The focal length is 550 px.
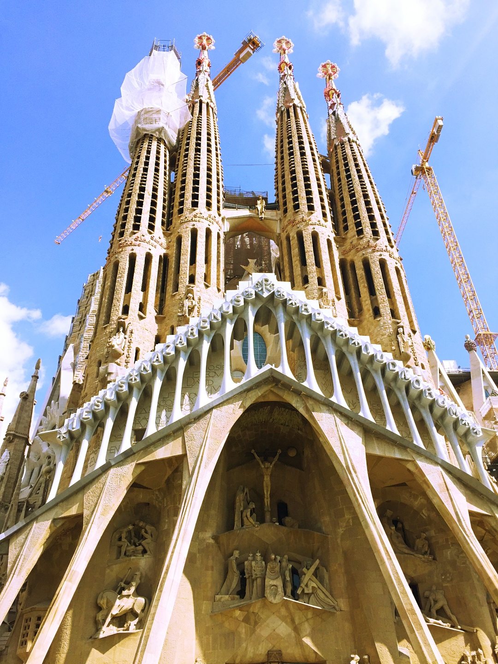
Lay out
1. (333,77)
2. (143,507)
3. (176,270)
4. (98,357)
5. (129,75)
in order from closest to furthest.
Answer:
(143,507)
(98,357)
(176,270)
(129,75)
(333,77)

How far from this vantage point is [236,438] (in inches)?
619

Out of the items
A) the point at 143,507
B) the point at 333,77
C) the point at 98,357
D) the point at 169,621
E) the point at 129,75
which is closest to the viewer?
the point at 169,621

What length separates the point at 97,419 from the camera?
538 inches

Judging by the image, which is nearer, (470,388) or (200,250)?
(200,250)

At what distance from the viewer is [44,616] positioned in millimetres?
12234

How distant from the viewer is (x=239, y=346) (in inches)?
667

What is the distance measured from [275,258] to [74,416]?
1634 centimetres

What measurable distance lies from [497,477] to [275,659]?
10.6m

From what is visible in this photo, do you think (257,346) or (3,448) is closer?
(257,346)

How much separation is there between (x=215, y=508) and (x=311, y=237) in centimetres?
1144

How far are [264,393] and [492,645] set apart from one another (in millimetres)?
7541

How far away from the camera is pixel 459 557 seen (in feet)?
43.7

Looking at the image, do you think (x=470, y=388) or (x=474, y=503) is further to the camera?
(x=470, y=388)

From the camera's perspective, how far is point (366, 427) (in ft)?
43.9

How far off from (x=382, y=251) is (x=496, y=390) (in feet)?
30.1

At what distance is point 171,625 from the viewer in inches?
470

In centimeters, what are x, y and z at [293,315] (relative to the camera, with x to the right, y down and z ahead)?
(121, -45, 1499)

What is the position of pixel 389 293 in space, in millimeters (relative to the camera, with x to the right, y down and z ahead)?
(4973, -1376, 19422)

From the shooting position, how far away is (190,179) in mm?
22516

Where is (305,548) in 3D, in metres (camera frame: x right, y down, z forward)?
(1.45, 5.50, 14.01)

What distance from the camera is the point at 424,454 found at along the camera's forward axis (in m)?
13.0

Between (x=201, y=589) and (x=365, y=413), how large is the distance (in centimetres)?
569
